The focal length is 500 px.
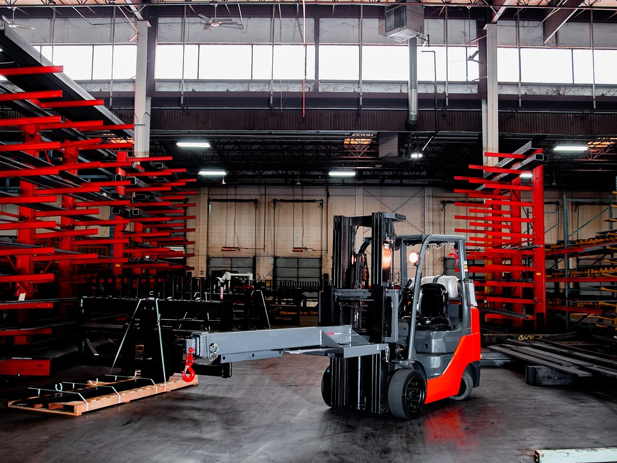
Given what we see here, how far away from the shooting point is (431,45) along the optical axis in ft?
67.9

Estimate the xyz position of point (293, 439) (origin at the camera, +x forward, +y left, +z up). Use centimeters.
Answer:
(584, 18, -244)

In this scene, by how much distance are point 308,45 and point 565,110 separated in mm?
10817

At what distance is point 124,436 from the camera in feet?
19.3

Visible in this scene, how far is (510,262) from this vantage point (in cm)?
1851

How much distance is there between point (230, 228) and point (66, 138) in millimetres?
17217

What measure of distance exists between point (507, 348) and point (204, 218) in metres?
20.8

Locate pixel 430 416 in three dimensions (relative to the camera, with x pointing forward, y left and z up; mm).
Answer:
(6945, -1709, -2594)

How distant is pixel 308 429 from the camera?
6249mm

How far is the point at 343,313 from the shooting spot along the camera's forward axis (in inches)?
292

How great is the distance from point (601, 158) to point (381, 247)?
2284cm

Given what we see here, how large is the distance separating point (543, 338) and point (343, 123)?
36.6 ft

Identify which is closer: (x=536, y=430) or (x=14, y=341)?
(x=536, y=430)

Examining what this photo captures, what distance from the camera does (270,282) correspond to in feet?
93.1

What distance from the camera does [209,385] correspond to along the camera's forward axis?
8.82 metres

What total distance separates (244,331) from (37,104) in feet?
26.6

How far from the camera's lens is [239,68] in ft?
68.7

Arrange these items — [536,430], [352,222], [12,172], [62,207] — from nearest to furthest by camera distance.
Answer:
1. [536,430]
2. [352,222]
3. [12,172]
4. [62,207]

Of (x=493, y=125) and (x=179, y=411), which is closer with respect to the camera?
(x=179, y=411)

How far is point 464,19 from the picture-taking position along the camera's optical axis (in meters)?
20.8

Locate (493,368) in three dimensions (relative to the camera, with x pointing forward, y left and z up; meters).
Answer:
(10.90, -4.08, -3.02)

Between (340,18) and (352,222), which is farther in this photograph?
(340,18)

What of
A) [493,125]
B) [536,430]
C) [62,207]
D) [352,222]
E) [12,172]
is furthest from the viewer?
[493,125]
